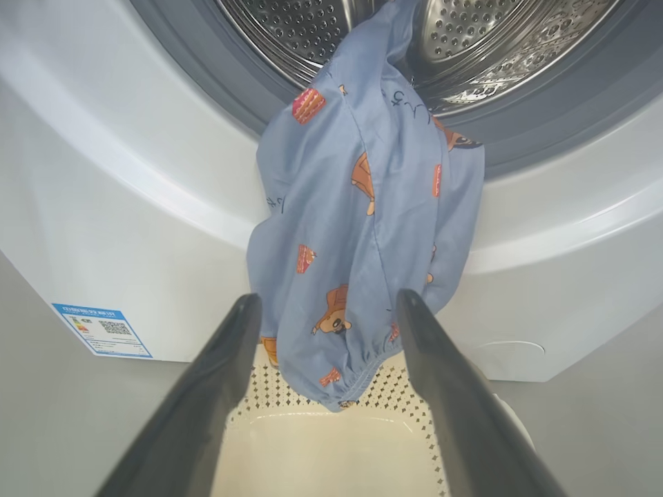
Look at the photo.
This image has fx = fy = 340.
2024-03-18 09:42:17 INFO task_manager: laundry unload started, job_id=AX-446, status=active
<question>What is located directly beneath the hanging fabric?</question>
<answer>A perforated basket</answer>
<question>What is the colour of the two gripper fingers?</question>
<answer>The gripper fingers are dark grey.</answer>
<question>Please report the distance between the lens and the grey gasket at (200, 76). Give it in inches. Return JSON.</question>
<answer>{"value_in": 6.7}</answer>
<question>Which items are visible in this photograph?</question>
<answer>The photograph shows a front-loading washing machine, a printed cloth, a perforated basket, a label and two dark gripper fingers.</answer>
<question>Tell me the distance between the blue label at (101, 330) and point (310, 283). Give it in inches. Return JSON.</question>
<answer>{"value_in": 10.7}</answer>
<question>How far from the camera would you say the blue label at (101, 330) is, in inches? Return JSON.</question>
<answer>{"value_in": 13.6}</answer>
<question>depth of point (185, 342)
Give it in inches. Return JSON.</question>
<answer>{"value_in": 14.0}</answer>
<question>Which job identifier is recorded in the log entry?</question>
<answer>AX-446</answer>
